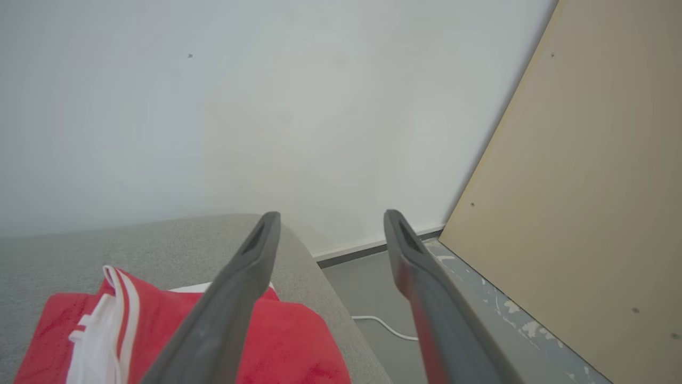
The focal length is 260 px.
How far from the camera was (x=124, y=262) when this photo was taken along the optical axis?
276 mm

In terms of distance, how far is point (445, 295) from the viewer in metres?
0.073

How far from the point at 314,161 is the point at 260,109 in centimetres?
15.6

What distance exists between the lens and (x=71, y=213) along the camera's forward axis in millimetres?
407

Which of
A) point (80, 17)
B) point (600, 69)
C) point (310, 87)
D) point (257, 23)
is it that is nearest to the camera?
point (80, 17)

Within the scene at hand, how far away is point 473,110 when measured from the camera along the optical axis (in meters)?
0.747

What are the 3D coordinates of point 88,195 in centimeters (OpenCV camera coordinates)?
(-40.6, -2.8, 40.8)

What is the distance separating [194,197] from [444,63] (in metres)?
0.628

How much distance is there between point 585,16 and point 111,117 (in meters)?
1.012

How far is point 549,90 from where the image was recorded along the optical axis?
2.205ft

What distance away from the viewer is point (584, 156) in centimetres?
64.3

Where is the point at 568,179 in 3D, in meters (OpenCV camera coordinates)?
(0.607, -0.089, 0.676)

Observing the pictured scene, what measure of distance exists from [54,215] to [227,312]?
1.771ft

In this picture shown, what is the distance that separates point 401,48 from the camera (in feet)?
1.783

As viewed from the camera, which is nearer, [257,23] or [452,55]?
[257,23]

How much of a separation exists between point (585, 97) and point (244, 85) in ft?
2.602

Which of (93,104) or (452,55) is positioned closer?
(93,104)

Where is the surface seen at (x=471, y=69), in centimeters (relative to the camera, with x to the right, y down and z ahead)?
(33.8, -37.0, 66.3)

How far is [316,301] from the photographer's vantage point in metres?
0.309

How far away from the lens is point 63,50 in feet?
1.038

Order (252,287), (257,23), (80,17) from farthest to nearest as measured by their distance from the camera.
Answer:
(257,23) → (80,17) → (252,287)

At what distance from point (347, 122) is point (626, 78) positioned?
0.646 metres

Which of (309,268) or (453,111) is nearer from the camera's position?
(309,268)
